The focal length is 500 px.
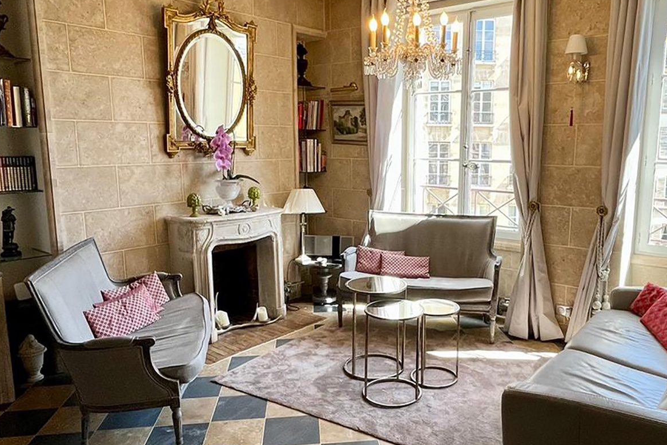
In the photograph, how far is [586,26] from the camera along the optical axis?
3.54 m

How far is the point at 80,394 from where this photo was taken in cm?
275

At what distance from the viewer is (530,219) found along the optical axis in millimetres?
3916

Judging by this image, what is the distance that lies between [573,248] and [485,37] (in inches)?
76.2

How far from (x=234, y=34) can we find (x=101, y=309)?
2.52 m

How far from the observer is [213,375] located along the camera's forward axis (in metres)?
3.52

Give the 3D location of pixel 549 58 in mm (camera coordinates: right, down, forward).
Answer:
(1673, -1271, 3746)

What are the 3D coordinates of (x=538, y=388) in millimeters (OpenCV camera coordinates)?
(840, 678, 2004)

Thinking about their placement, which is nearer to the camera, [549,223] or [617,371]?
[617,371]

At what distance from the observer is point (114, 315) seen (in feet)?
10.3

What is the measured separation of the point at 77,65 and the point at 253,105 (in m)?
1.44

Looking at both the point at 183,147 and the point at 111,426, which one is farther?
the point at 183,147

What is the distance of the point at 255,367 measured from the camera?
360cm

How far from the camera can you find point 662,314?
2.80 metres

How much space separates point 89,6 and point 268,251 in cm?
229

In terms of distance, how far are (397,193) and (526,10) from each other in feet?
6.59

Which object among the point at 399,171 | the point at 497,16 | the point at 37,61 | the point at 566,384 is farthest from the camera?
the point at 399,171

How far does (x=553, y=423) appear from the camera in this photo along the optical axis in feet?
6.32

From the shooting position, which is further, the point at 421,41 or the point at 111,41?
the point at 111,41

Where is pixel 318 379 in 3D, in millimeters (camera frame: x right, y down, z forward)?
(-91, 1031, 3381)

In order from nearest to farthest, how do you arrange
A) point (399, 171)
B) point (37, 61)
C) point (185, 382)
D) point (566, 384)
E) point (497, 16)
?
point (566, 384) → point (185, 382) → point (37, 61) → point (497, 16) → point (399, 171)

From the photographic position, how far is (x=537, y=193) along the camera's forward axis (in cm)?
388

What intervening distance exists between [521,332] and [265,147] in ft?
9.14
